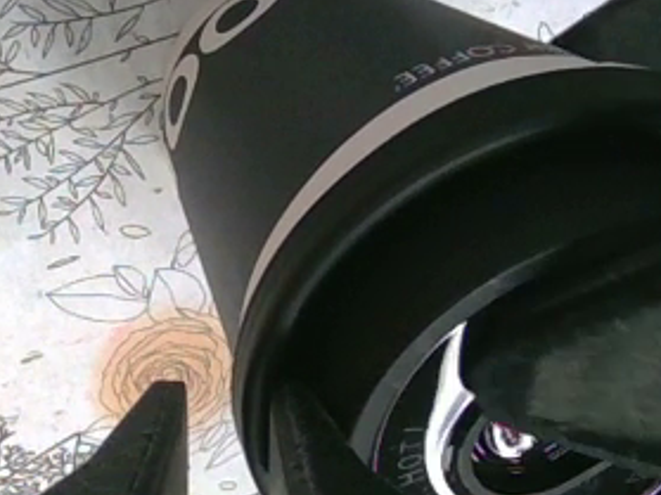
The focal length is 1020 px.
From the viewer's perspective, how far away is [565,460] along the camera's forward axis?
0.154m

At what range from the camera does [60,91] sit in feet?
0.731

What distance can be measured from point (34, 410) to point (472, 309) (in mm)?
169

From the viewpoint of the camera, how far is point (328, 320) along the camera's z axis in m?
0.137

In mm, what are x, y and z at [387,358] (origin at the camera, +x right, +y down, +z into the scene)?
(7, 14, 129)

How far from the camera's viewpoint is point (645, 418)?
0.417ft

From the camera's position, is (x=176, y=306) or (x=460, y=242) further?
(x=176, y=306)

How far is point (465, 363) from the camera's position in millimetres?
136

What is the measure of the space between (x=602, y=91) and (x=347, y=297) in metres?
0.043

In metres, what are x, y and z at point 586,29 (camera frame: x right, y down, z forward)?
(0.047, -0.040, 0.194)

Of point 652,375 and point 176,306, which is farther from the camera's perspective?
point 176,306

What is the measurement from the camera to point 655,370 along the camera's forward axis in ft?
0.401

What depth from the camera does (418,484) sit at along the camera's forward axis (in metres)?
0.141

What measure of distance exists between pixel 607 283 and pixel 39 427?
187mm

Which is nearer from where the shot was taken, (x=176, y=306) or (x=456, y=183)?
(x=456, y=183)

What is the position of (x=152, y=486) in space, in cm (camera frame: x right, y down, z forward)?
(-1.9, 2.5, 10.4)

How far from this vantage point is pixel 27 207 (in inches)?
9.20

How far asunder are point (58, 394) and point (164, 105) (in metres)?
0.093

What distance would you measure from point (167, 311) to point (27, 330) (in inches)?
1.42

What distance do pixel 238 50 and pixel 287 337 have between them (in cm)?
7.1

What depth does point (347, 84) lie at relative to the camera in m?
0.153
